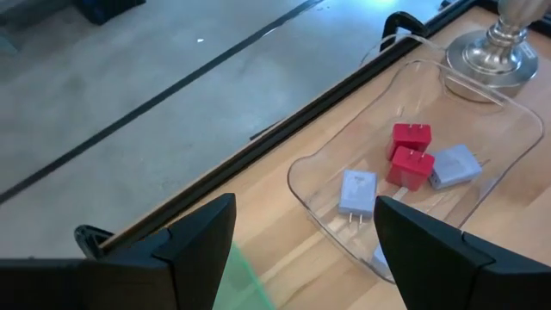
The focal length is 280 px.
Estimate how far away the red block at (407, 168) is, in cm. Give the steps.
True size ≈ 4.6 cm
Opposite edges: (391, 163), (429, 175)
Size in pixels = √((429 - 391)² + (175 - 163)²) = 40 px
Distance from the camera = focal length × true size / size in pixels = 280 × 4.6 / 40 = 32.2 cm
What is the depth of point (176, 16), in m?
2.154
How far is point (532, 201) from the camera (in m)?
0.357
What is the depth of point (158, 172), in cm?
149.2
